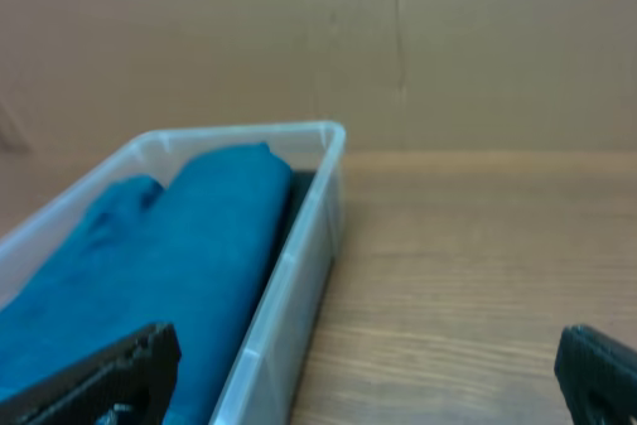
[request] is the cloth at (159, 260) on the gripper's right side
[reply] No
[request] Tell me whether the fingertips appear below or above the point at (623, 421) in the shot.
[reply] Above
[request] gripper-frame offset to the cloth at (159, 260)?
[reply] 16.0 centimeters to the left, then 10.3 centimeters down, then 19.0 centimeters forward
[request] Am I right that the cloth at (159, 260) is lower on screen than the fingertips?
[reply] No
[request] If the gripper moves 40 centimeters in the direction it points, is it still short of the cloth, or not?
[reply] No
